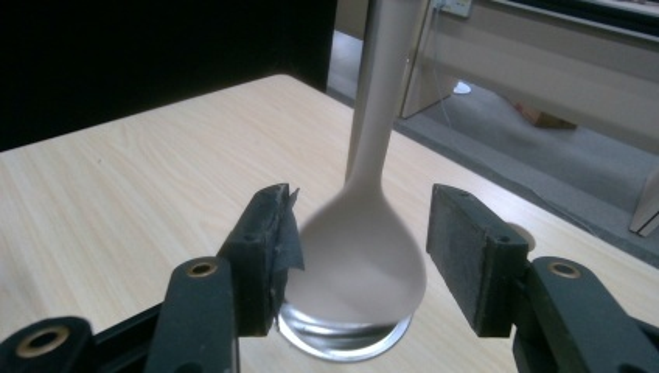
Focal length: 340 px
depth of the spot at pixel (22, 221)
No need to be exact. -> Approximately 14 inches.
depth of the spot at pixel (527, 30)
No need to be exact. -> Approximately 46 inches.
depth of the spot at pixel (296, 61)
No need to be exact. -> Approximately 45 inches.
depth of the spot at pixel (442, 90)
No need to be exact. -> Approximately 69 inches.
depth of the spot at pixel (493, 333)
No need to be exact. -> Approximately 3 inches.
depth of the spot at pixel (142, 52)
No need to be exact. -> Approximately 30 inches.
